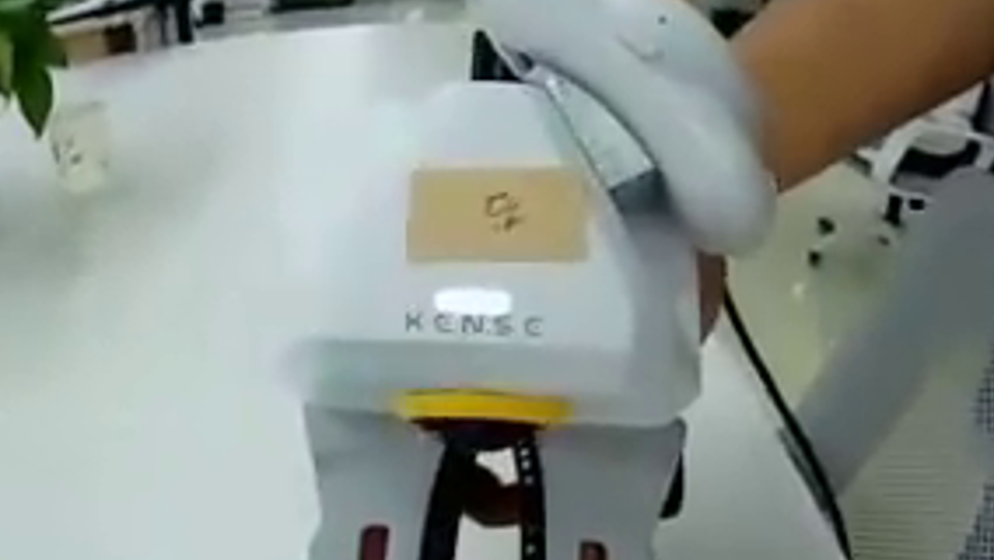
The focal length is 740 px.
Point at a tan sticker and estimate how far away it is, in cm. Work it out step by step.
Position in the image: (516, 215)
Opposite edges: (411, 215), (586, 215)
Size in pixels = 586 - 411 = 175 px
Actual size ≈ 2.5 cm
Distance from the camera = focal length · actual size / size in pixels = 740 · 2.5 / 175 = 10.6 cm
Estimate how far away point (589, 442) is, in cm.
15.7
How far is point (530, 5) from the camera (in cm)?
10.4
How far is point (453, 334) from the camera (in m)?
0.098
